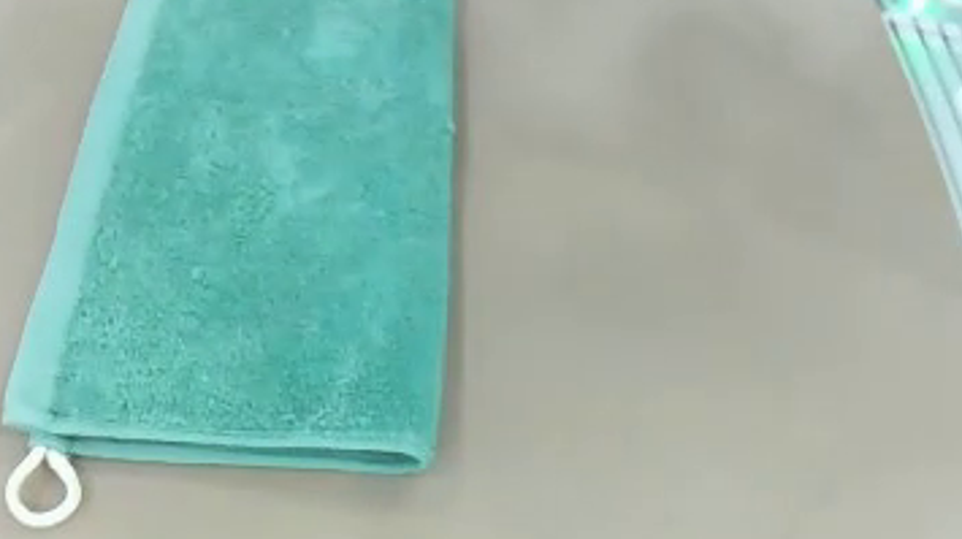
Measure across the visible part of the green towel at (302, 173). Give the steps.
Real size: about 17.2 cm
Opposite edges: (77, 163), (451, 180)
Size in pixels = sqrt((451 - 77)^2 + (180 - 163)^2) = 374 px
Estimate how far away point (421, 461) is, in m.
0.377
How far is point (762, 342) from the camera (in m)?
0.417
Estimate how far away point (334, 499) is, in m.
0.374
